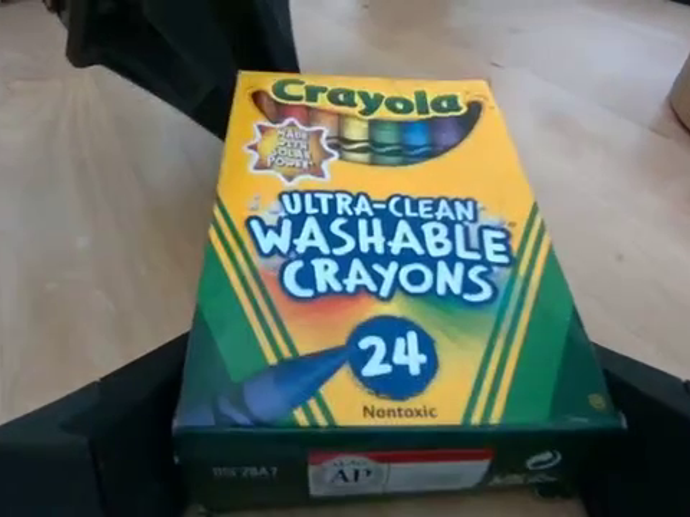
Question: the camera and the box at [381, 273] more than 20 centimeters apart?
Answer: No

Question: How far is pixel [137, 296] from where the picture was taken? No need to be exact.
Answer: 12 centimeters

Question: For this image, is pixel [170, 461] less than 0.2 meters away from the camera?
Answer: Yes

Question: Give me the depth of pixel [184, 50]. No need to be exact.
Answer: 14 centimeters

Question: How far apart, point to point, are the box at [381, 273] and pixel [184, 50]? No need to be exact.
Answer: 10 centimeters

